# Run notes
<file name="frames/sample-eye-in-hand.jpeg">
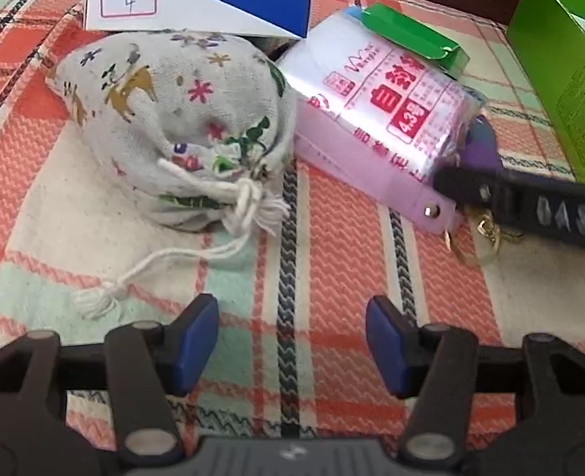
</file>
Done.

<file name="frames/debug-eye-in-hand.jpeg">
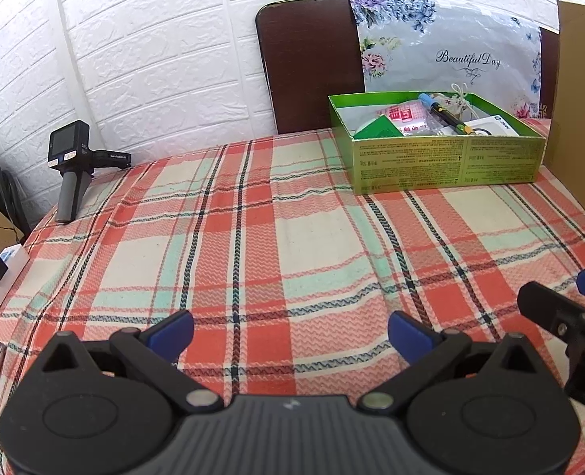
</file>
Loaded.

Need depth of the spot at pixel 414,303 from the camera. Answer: Roughly 21.1 centimetres.
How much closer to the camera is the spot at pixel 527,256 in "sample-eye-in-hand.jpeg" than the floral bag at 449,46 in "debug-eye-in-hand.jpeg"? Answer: 21.1 centimetres.
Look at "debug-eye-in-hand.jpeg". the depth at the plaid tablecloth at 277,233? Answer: Roughly 29.9 centimetres.
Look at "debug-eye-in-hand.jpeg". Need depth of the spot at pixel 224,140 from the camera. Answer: Roughly 55.0 centimetres.
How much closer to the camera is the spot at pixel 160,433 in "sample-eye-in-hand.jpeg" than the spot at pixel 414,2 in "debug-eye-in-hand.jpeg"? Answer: 31.1 centimetres.
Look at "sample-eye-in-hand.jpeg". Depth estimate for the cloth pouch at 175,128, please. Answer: Roughly 15.6 centimetres.
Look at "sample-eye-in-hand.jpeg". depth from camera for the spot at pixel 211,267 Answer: Roughly 17.7 centimetres.
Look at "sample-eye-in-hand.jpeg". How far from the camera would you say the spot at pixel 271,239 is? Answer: Roughly 19.0 centimetres.
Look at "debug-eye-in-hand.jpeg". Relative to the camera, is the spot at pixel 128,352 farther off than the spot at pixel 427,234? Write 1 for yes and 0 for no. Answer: 0
